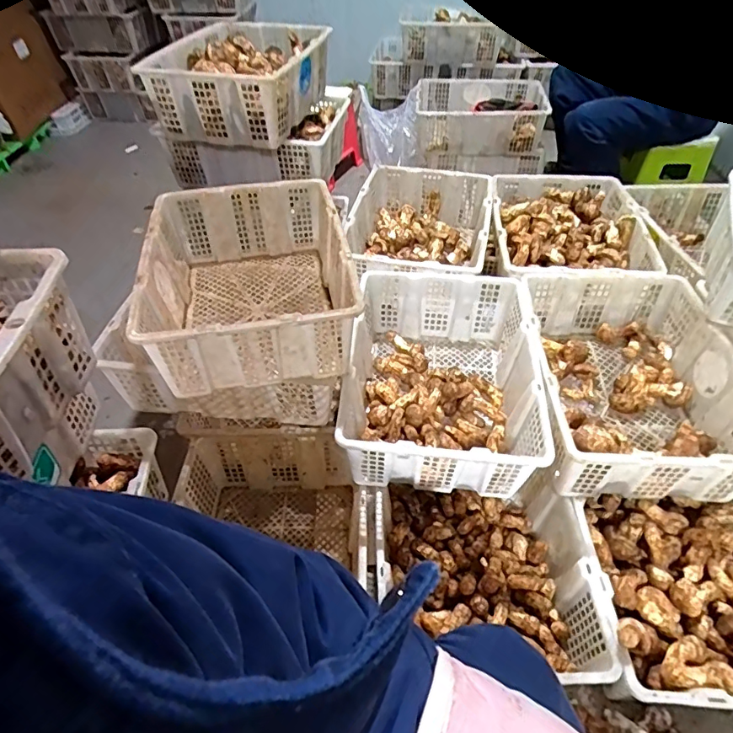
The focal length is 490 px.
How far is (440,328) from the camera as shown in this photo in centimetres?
118.8

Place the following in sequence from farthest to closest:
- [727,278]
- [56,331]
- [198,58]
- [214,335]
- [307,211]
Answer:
[198,58]
[307,211]
[727,278]
[214,335]
[56,331]

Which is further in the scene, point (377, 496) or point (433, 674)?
point (377, 496)

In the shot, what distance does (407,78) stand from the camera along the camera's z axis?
2.372 m

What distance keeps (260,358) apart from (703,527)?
82.6cm

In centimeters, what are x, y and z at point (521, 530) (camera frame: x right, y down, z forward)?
(31.4, 33.1, 99.5)

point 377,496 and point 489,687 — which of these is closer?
point 489,687

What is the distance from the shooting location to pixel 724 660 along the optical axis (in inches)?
30.26

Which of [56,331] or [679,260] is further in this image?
[679,260]

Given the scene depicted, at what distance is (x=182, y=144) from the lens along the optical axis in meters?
1.290

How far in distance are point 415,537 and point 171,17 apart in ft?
8.377

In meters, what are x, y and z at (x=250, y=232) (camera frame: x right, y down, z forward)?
(-0.265, -0.308, 1.127)

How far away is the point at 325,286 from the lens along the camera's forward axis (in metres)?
1.082

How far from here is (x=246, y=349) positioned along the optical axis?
30.81 inches

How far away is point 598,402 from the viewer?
3.439 ft

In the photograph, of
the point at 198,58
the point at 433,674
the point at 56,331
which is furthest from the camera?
the point at 198,58

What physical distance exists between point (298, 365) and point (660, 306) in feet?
2.786

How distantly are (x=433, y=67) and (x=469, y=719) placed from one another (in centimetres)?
261.0

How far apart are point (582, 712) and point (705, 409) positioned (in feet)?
1.979

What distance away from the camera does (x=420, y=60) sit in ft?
7.558

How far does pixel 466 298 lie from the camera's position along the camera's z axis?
3.721 ft

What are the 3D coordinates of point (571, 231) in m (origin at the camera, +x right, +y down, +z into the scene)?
(0.552, -0.364, 1.323)

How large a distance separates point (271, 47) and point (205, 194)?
2.066 feet
